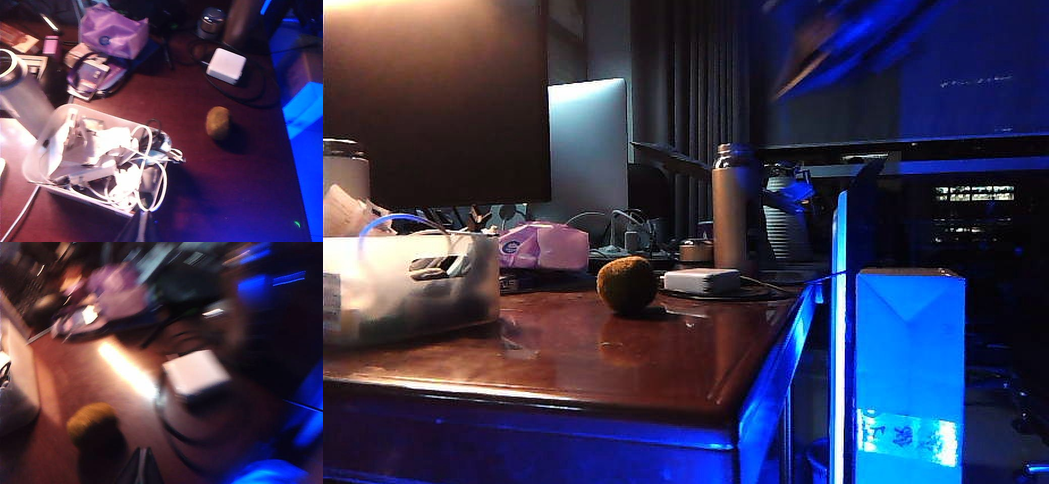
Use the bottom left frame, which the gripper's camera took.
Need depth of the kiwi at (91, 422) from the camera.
31 centimeters
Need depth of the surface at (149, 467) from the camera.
9 centimeters
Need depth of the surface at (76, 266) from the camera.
76 centimeters
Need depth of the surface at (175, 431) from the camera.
34 centimeters
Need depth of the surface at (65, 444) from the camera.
36 centimeters
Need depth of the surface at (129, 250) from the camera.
68 centimeters
